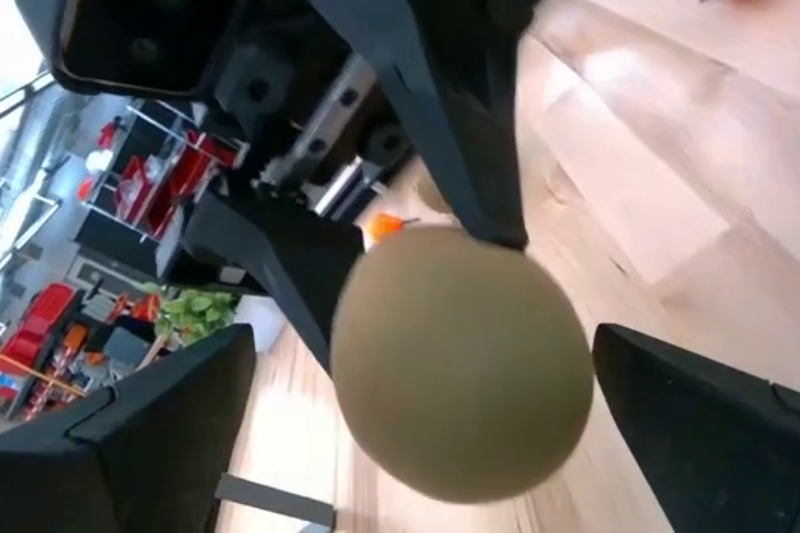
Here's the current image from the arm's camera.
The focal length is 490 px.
Operator: Does the olive-brown oval fruit located at (462, 359) measure wider than 0.1 m across?
Robot: No
Operator: Depth estimate for the olive-brown oval fruit located at (462, 359), please.
Robot: About 0.079 m from the camera.
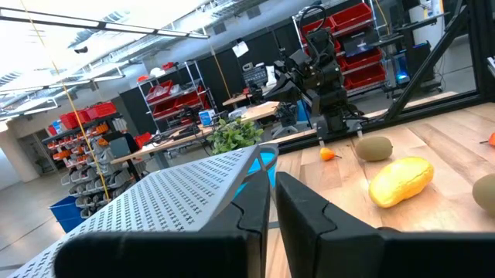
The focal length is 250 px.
Operator: Does the yellow fruit located at (404, 177) measure wider than 0.024 m across?
Robot: Yes
Operator: Depth estimate for the yellow fruit located at (404, 177), please.
Robot: About 0.381 m from the camera.
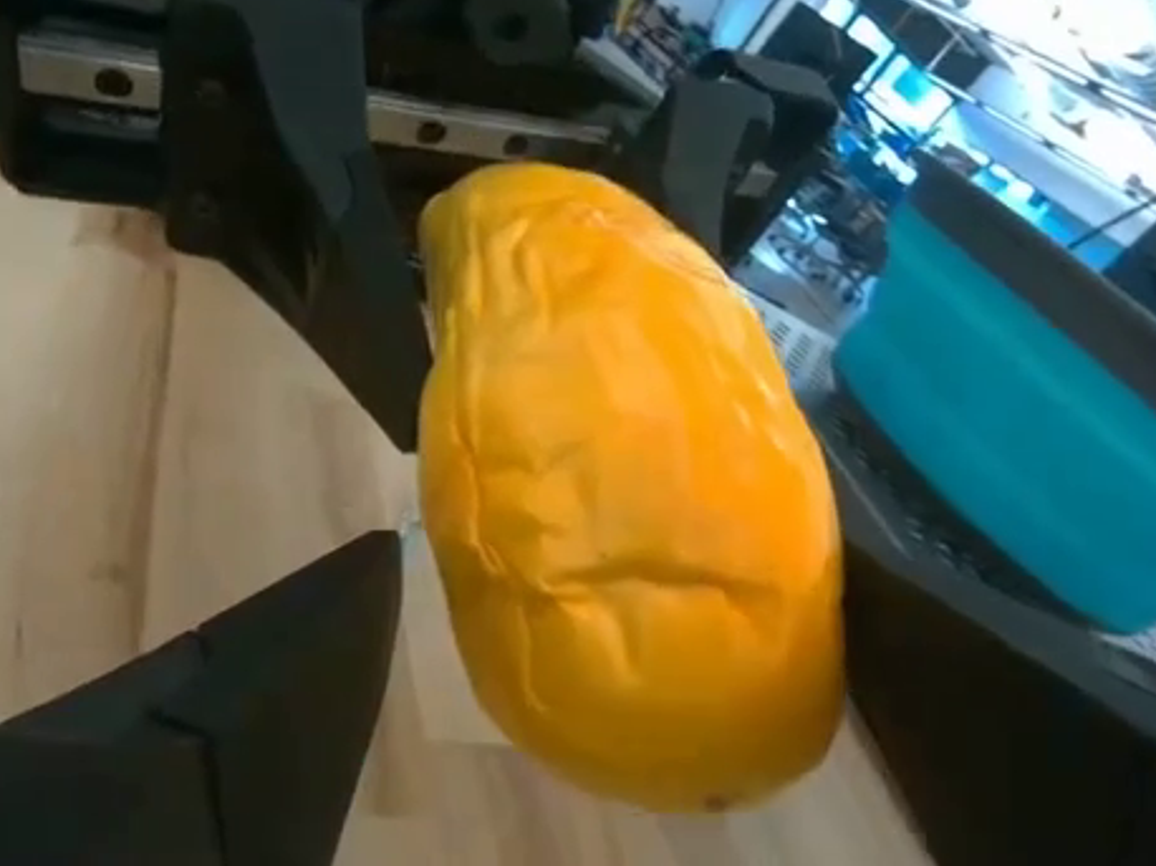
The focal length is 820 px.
Operator: Depth estimate for the yellow fruit located at (632, 516), please.
Robot: About 0.082 m from the camera.
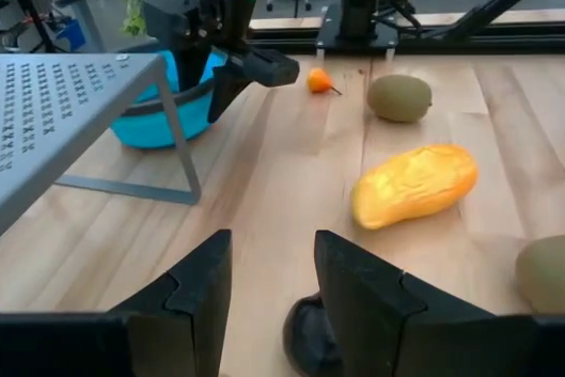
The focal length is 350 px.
Operator: Depth estimate for the yellow fruit located at (410, 188), please.
Robot: About 0.281 m from the camera.
